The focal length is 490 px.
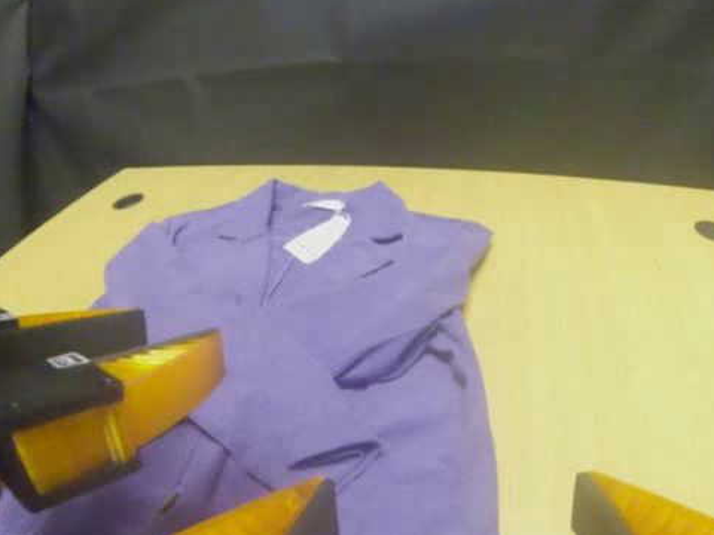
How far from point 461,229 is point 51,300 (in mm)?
466

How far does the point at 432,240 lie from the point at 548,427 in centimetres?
24.8

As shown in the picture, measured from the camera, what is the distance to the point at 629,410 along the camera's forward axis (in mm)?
272

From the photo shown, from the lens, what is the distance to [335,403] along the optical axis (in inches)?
11.23

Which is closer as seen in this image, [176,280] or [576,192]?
[176,280]

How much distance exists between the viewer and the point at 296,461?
0.25 m

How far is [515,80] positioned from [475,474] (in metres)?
0.54

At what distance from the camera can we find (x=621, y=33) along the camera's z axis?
18.47 inches

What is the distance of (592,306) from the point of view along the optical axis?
0.37m

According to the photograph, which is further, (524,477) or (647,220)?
(647,220)

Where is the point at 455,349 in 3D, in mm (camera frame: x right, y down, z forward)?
(68, 66, 323)

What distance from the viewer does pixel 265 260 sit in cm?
47.4

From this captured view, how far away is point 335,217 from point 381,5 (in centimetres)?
33.3

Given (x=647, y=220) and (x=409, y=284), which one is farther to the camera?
(x=647, y=220)

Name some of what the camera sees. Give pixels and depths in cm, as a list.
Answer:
- garment (359, 378): 32.0 cm

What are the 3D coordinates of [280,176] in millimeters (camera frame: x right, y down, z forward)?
(-118, -153, 696)

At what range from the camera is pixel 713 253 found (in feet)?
1.35

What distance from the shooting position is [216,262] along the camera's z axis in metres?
0.48
